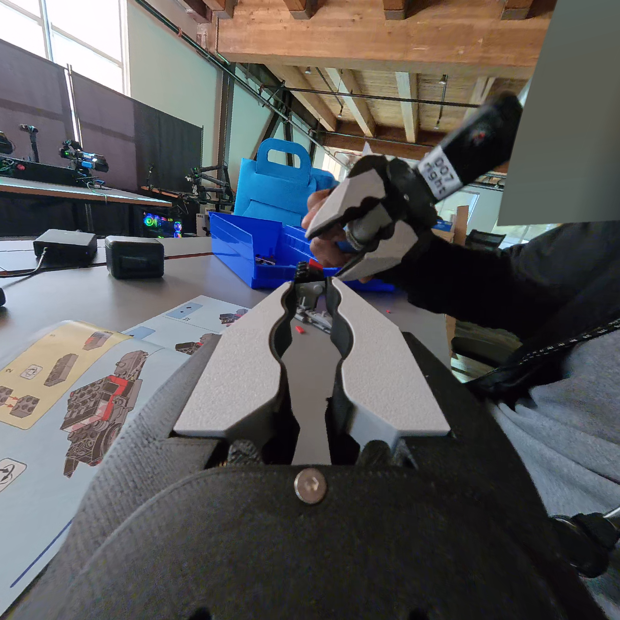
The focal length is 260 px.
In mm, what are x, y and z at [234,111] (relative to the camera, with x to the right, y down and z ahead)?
(-1440, -3782, 4966)

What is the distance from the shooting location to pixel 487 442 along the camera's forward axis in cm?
6.1

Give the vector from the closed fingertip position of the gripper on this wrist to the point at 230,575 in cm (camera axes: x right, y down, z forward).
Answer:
(-1.2, 5.7, -11.2)

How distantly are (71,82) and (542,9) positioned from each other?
4.939 metres

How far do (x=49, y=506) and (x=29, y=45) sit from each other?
4.541 m

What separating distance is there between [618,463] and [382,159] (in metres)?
0.289

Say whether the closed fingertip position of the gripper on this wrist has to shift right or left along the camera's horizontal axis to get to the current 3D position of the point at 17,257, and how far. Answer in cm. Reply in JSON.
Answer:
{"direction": "left", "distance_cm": 46.0}

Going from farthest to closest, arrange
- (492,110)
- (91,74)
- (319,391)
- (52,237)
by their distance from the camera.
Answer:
(91,74) → (52,237) → (319,391) → (492,110)

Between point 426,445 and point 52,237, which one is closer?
point 426,445

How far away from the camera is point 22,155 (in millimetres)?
2615

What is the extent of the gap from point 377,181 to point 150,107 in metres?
4.862

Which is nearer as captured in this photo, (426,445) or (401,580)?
(401,580)

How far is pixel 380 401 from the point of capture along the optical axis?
0.231 feet

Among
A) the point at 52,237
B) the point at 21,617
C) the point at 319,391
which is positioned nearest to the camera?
the point at 21,617

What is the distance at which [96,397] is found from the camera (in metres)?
0.177

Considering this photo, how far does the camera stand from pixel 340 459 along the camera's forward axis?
7.83 inches

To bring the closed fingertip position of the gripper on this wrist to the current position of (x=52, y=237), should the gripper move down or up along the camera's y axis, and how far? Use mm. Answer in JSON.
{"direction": "up", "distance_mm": 109}

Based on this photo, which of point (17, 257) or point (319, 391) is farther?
point (17, 257)

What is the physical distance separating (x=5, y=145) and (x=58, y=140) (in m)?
1.782

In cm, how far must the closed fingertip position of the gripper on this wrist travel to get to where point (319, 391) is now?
15.4

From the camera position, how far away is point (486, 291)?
36.2 centimetres

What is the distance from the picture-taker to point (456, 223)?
1831 mm

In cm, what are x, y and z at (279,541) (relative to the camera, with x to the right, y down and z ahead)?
(-0.5, 3.9, 4.3)

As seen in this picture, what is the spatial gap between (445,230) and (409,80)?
407.9 cm

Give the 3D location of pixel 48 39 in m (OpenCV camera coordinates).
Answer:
(-2.673, -2.766, 2.660)

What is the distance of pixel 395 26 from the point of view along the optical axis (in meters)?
3.057

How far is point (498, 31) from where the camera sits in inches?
108.22
